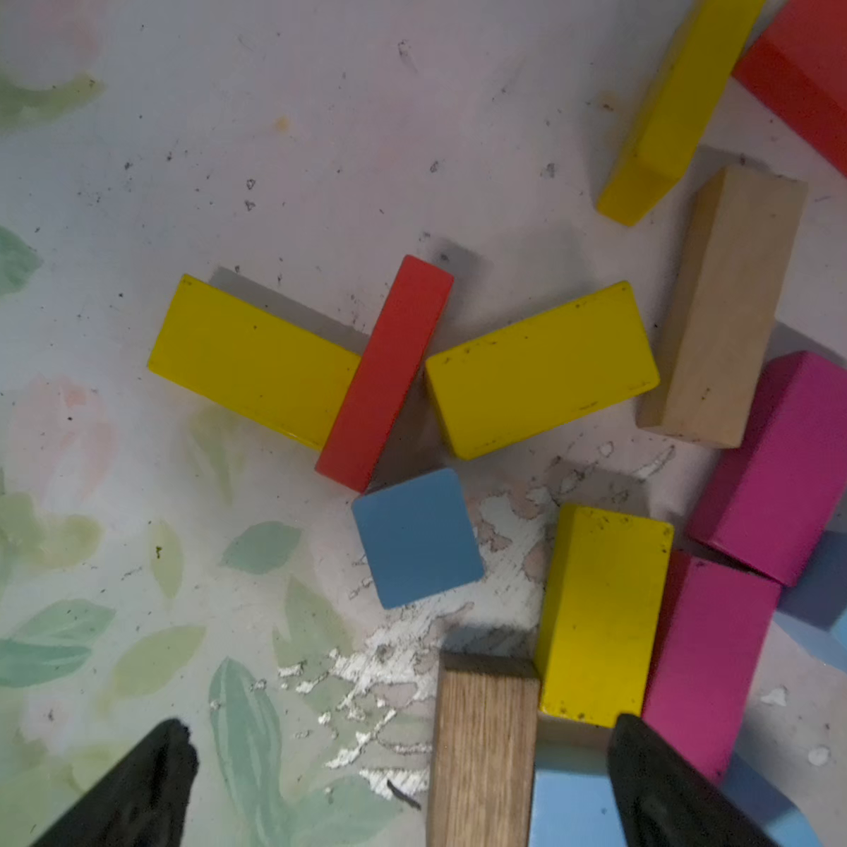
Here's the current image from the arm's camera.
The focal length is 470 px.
Does a band rising from the image's bottom edge touch the red block seen at (392,360) before it touches the blue block seen at (415,527)?
=> no
If the blue block seen at (415,527) slid steadily rightward across the picture while the yellow block seen at (260,365) stayed put, would their side-to-side gap shrink at first?
=> no
Would the yellow block seen at (260,365) be in the half of this photo touching the neighbouring image if the neighbour went on the right?
=> no
